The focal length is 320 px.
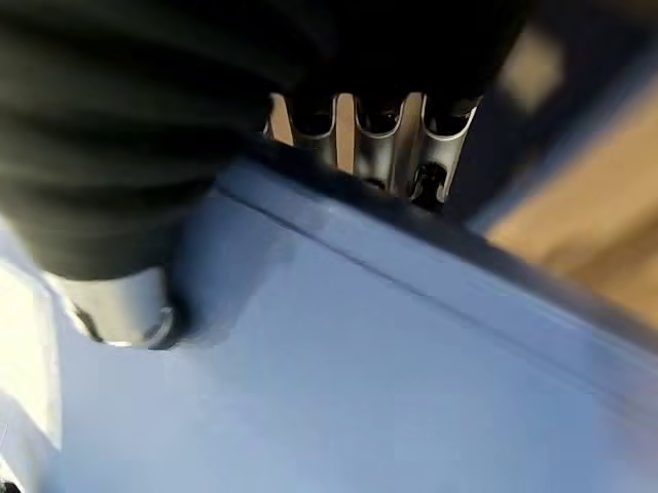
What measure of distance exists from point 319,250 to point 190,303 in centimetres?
4.2

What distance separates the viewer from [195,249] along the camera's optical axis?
0.083 meters

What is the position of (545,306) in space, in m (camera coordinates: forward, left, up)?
(0.059, -0.042, -0.008)

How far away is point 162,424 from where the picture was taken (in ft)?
0.355

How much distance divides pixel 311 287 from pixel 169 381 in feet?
0.193

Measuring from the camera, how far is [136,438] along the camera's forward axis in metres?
0.118

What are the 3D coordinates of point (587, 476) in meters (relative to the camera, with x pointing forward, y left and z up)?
(0.066, -0.057, -0.044)

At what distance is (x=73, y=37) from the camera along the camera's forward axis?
0.039m

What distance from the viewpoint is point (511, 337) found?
2.48 inches

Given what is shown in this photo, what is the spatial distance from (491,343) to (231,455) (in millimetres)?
83

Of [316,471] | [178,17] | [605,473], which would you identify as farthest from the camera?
[316,471]

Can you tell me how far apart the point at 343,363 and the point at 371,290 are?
0.069 ft

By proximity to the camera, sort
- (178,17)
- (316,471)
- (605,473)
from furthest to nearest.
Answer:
1. (316,471)
2. (605,473)
3. (178,17)

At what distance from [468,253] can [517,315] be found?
0.015 metres

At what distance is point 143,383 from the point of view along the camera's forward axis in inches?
4.16

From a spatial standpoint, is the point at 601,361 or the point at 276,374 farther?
the point at 276,374

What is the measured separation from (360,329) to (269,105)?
53 millimetres

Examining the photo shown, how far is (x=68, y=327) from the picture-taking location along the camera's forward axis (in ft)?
0.375

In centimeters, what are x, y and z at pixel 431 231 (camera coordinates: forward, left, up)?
(6.6, -2.4, 0.6)

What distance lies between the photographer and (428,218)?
0.069 meters

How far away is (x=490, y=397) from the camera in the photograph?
0.222 ft

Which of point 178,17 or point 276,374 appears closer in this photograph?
point 178,17

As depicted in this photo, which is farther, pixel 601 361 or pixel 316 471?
pixel 316 471
